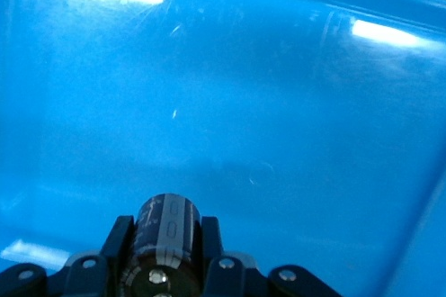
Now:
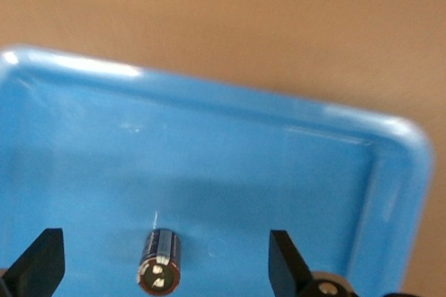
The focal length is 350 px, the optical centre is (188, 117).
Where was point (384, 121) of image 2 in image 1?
out of view
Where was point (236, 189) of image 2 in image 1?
[291, 101]
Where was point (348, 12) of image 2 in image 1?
out of view
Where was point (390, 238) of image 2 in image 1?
out of view
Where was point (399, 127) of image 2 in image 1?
out of view
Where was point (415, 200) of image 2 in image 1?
out of view
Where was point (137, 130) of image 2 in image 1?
[166, 15]
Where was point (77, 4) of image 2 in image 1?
out of view
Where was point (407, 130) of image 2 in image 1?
out of view
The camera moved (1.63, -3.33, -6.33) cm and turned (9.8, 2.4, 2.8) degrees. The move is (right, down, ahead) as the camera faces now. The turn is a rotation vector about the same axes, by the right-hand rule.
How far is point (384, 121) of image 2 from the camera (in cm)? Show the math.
Same point in image 1: out of view, so can't triangulate
Estimated depth ≈ 24.5 cm
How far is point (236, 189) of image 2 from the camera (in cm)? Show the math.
Same point in image 1: (291, 101)
Lens distortion: small
Corrected for the turn = (291, 101) rotated by (-9.8, -2.4, -2.8) degrees = (276, 156)
Shift in x = 276 - 236 = 40 px
Pixels from centre = 276 - 188 = 88 px
Depth = (focal length * move right - pixels from centre * move ahead) / shift = (350 * 1.63 - 88 * (-6.33)) / 40 = (570.5 - (-557.04)) / 40 = 1127.54 / 40 = 28.2 cm
